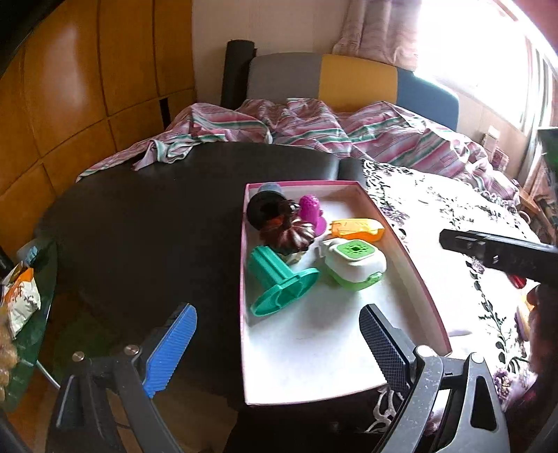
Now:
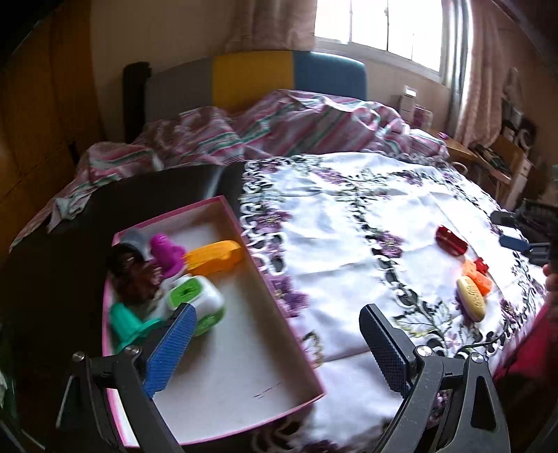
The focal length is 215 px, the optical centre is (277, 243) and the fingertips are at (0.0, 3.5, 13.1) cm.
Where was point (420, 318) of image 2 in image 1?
[493, 323]
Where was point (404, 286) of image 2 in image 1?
[484, 296]
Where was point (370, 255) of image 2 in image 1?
[464, 266]
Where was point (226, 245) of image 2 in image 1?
[373, 223]
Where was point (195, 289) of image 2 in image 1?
[365, 248]
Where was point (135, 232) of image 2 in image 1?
[278, 187]
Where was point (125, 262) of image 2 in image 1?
[286, 208]
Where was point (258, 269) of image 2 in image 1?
[405, 249]
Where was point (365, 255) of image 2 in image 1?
[461, 264]
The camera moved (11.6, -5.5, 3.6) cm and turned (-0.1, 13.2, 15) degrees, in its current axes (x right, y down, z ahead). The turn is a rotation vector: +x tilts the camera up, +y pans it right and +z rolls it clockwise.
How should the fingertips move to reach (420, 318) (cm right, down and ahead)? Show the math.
Match in image 1: (493, 323)
Lens distortion: too large to triangulate
Estimated depth: about 20.9 cm
Right of the camera: about 17.6 cm
Down from the camera: about 9.2 cm
From the fingertips = (right, down, depth) - fingertips = (17.6, 9.2, 20.9) - (0.0, 3.5, 13.1) = (17.6, 5.7, 7.8) cm
Between the fingers? no
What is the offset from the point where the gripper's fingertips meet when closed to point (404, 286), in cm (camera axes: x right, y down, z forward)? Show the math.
Match in image 1: (484, 296)
Lens distortion: too large to triangulate
Estimated depth: about 24.7 cm
Right of the camera: about 17.0 cm
Down from the camera: about 5.8 cm
From the fingertips = (right, down, depth) - fingertips = (17.0, 5.8, 24.7) - (0.0, 3.5, 13.1) = (17.0, 2.3, 11.6) cm
Between the fingers? no
